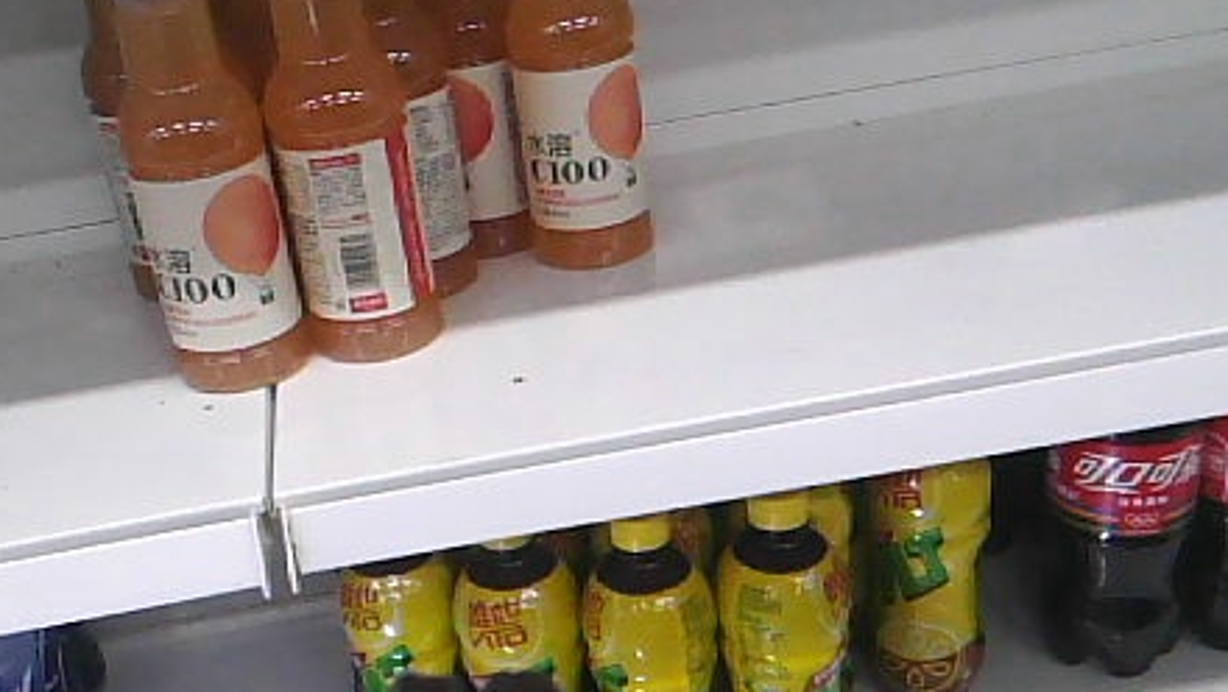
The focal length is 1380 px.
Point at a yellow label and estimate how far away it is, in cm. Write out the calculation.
Position in the image: (394, 615)
Edge pixels: (353, 649), (452, 634)
Size in the image = √((452 − 353)² + (649 − 634)²) = 100 px
Real size ≈ 5.4 cm
Distance from the camera = focal length × real size / size in the image = 1380 × 5.4 / 100 = 74.5 cm
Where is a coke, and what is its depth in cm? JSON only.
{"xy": [1126, 486], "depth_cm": 75.8}
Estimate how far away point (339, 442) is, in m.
0.591
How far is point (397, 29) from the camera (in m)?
0.635
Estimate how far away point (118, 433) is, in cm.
62.5
